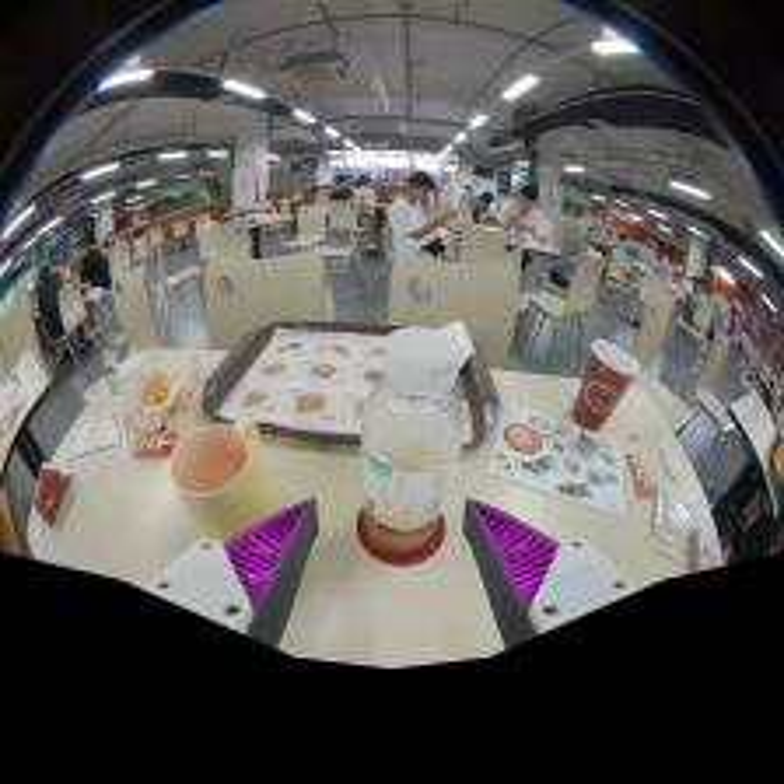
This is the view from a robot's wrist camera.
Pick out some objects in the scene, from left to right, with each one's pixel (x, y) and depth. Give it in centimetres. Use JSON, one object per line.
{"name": "red ketchup packet", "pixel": [159, 446], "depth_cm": 32.6}
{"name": "beige chair", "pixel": [204, 232], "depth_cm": 262.2}
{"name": "yellow cup", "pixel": [222, 477], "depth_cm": 27.7}
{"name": "beige chair", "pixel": [232, 243], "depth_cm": 174.8}
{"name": "beige chair", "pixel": [239, 299], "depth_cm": 71.0}
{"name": "beige chair", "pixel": [309, 218], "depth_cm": 305.0}
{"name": "red round coaster", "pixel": [411, 558], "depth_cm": 26.1}
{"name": "clear plastic bottle", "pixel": [414, 421], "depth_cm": 16.6}
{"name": "beige chair", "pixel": [425, 292], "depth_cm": 71.4}
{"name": "beige chair", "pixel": [477, 243], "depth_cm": 153.1}
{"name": "brown serving tray", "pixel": [484, 400], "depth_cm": 41.5}
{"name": "beige chair", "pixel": [579, 302], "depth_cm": 162.2}
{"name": "red paper cup", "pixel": [610, 372], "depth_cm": 34.8}
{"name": "red ketchup packet", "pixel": [642, 481], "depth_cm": 32.6}

